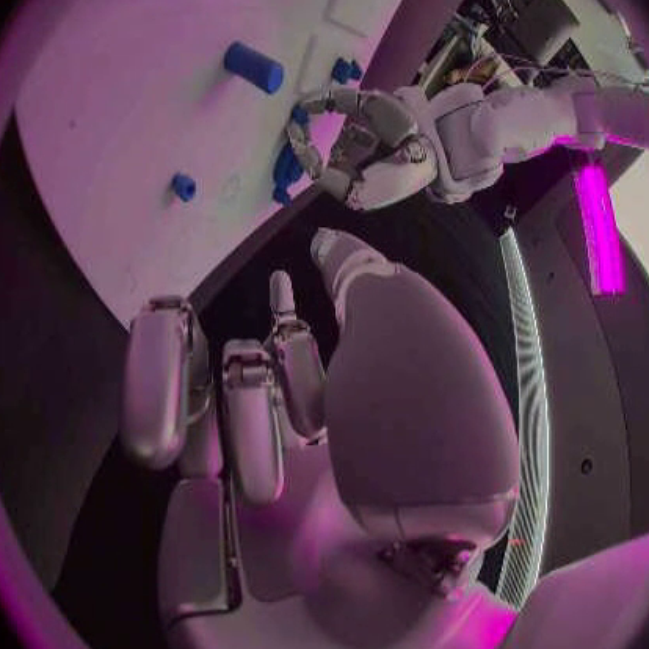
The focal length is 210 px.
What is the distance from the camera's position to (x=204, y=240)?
0.192 meters

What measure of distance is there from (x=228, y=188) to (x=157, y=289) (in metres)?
0.103

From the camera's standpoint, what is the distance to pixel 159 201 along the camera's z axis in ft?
0.367

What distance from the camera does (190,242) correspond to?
0.173 m

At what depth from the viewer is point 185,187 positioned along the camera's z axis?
10.8cm

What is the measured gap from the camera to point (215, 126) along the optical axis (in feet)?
0.379

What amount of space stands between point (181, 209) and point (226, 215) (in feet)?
0.230

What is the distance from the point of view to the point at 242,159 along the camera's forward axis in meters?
0.167

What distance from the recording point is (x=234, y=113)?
12.3 cm

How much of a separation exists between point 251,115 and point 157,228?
0.106m

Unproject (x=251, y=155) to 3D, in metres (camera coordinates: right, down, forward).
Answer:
(-0.074, -0.133, 0.177)

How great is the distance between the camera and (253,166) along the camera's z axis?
0.190 m

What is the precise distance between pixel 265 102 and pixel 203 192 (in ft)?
0.276

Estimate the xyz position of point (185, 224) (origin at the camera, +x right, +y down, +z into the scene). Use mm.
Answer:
(-121, -68, 153)

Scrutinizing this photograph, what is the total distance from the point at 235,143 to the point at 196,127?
50 millimetres

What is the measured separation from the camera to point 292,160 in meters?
0.230

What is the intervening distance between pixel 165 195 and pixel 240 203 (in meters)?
0.107

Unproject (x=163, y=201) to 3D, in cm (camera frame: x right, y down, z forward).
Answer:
(-11.6, -6.9, 11.6)

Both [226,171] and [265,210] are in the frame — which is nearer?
[226,171]
